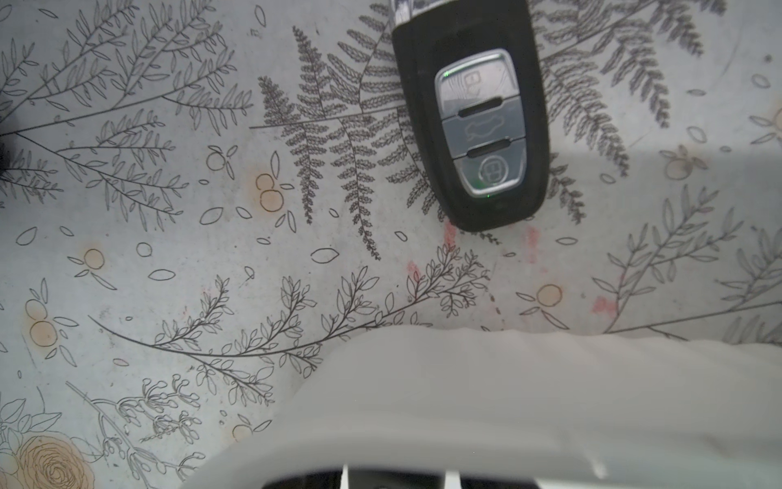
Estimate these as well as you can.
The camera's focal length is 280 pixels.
**does the Audi-style fob at [474, 123] fall within 0.2 m of gripper tips**
Yes

